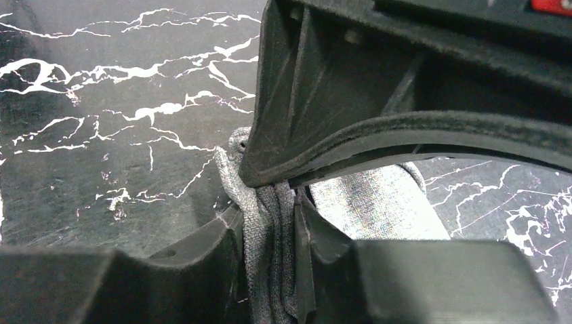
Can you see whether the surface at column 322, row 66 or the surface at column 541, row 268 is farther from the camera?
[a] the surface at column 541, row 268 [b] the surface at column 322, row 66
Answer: [a] the surface at column 541, row 268
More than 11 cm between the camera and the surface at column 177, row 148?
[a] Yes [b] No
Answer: [a] Yes
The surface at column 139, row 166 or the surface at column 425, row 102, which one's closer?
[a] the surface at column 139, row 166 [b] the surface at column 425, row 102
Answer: [b] the surface at column 425, row 102
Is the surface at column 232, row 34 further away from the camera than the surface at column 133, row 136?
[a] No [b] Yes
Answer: [b] Yes
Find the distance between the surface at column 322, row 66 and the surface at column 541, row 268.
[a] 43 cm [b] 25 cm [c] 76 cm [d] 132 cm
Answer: [b] 25 cm
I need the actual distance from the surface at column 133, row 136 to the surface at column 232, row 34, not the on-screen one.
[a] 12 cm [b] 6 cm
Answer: [a] 12 cm
